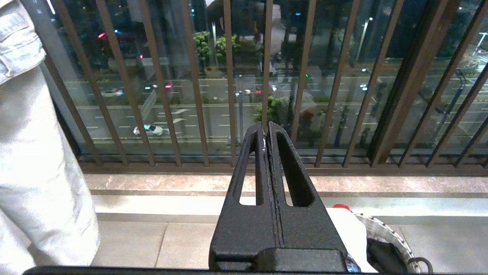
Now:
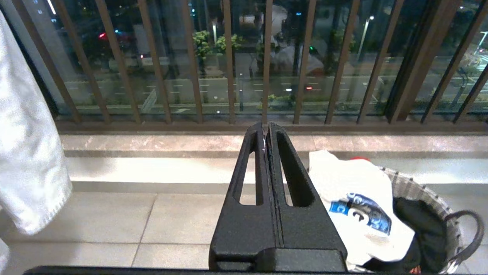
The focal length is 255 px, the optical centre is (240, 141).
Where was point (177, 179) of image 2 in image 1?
[185, 211]
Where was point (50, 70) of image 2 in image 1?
[78, 124]
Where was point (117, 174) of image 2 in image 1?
[132, 206]
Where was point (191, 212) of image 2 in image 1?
[197, 241]
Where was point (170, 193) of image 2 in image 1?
[179, 222]
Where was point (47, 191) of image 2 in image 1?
[87, 243]
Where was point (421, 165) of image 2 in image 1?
[399, 201]
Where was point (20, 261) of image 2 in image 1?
out of view
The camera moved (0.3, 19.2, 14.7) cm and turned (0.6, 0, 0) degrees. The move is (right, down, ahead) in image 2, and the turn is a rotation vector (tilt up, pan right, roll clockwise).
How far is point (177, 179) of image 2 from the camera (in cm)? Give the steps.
Match in image 1: (185, 211)
Lens distortion: small
Without the rotation = (185, 211) rotated by (-0.6, 0, 0) degrees = (185, 214)
Disparity in y = 214 - 179 = 35 px
Pixels from centre = 214 - 141 = 73 px
Depth = (focal length · move down - pixels from centre · move ahead) / disparity = (255 · 19.2 - 73 · 14.7) / 35 = (4896 - 1073.1) / 35 = 3822.9 / 35 = 109.2 cm
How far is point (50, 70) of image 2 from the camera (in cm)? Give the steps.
Match in image 1: (78, 124)
Lens distortion: small
Without the rotation = (78, 124) rotated by (-0.6, 0, 0) degrees = (78, 127)
Disparity in y = 127 - 70 = 57 px
Pixels from centre = 127 - 141 = -14 px
Depth = (focal length · move down - pixels from centre · move ahead) / disparity = (255 · 19.2 - (-14) · 14.7) / 57 = (4896 - (-205.8)) / 57 = 5101.8 / 57 = 89.5 cm
